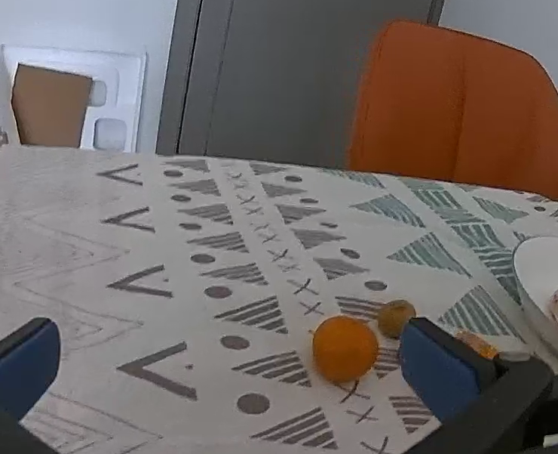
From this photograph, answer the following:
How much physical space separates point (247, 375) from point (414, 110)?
64.1 centimetres

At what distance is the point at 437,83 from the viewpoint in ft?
2.90

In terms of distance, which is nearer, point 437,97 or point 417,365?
point 417,365

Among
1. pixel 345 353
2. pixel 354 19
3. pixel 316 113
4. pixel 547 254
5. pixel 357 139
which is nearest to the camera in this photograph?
pixel 345 353

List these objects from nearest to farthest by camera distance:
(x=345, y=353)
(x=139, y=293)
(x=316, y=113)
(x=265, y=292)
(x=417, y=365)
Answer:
(x=417, y=365) → (x=345, y=353) → (x=139, y=293) → (x=265, y=292) → (x=316, y=113)

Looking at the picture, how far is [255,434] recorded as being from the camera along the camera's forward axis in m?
0.29

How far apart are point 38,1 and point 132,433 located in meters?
1.57

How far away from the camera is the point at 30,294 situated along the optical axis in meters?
0.34

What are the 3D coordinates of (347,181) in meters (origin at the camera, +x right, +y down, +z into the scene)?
(0.073, -0.048, 0.600)

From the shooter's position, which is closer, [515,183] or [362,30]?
[515,183]

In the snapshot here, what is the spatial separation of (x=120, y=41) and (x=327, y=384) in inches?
59.91

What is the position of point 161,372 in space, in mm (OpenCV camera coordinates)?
(-66, 83, 309)

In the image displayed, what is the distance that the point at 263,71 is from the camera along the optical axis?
5.779ft

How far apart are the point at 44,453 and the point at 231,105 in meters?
1.78

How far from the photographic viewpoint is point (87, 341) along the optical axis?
1.026 ft

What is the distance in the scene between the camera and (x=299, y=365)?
0.34 metres

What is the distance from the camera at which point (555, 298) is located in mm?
441

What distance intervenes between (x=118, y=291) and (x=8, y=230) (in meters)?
0.11

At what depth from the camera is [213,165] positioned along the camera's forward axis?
22.28 inches

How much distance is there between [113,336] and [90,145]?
4.958 feet

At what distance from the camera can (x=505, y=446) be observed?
0.247 ft

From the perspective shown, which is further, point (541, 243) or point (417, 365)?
point (541, 243)

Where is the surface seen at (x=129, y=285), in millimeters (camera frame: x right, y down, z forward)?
(-100, 40, 369)
